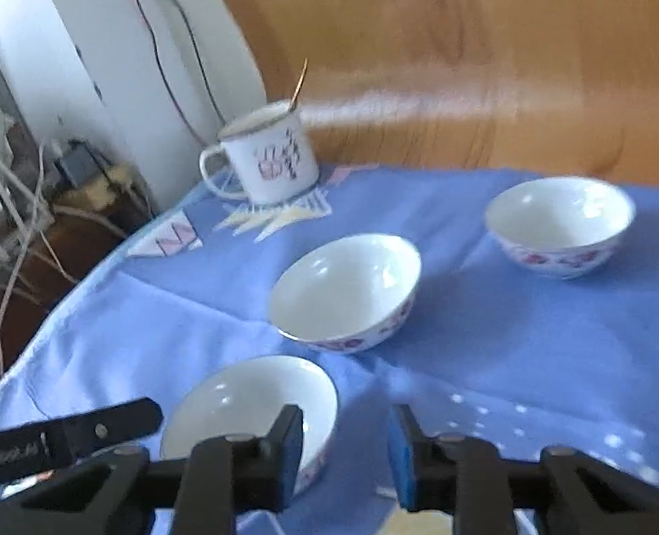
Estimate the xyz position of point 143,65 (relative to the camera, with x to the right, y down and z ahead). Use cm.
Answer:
(-27.3, -29.9, 66.6)

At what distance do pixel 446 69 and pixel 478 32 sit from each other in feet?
0.188

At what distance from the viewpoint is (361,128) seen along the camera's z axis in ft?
1.831

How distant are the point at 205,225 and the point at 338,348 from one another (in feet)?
1.028

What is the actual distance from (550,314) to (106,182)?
614 mm

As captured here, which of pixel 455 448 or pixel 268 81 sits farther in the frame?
pixel 268 81

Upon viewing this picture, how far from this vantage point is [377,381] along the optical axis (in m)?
0.274

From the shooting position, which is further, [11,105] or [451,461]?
[11,105]

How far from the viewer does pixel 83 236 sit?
67.1 centimetres

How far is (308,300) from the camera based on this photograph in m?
0.318

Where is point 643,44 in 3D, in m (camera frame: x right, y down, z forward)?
(0.256, -0.189, 0.326)

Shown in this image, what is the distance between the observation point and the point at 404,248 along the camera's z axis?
0.998 ft

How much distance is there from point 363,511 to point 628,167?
34.5cm

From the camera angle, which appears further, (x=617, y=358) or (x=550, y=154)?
(x=550, y=154)

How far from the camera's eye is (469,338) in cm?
27.9

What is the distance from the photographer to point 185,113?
732mm

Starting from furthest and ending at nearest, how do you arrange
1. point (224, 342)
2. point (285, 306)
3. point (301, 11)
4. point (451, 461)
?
point (301, 11), point (224, 342), point (285, 306), point (451, 461)

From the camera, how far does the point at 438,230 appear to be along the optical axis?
0.379 meters

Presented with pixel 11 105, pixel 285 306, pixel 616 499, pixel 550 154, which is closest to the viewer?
pixel 616 499

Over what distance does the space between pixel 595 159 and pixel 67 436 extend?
0.427 metres

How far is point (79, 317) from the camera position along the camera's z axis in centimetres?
47.0

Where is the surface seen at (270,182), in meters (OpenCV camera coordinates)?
(-0.061, -0.088, 0.513)
